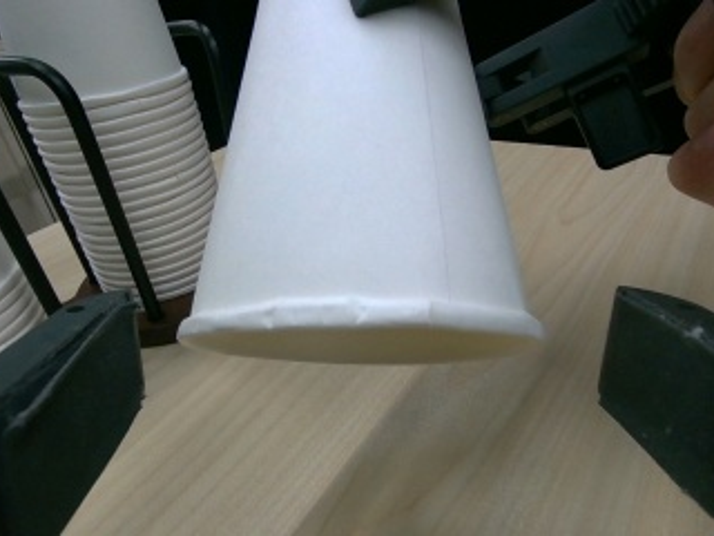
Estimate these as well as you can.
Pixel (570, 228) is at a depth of 286 mm.
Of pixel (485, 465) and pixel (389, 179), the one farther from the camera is pixel (485, 465).
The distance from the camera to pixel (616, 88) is 152 mm.
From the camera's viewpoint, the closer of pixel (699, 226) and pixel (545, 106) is pixel (545, 106).
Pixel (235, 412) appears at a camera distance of 187 mm.
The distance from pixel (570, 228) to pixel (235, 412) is 212 mm.
